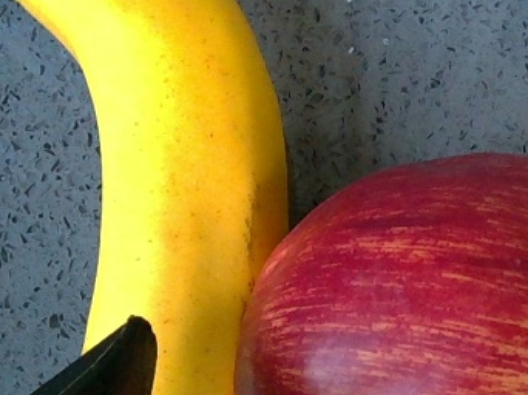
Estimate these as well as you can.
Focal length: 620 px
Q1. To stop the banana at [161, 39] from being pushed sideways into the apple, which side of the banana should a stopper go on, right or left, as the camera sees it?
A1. right

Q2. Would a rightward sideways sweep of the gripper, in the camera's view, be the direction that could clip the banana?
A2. no

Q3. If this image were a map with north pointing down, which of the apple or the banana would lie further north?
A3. the apple

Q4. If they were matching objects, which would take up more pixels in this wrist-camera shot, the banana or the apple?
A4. the apple

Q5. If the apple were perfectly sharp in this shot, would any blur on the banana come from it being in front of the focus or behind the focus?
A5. behind the focus

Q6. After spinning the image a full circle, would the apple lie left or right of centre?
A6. right

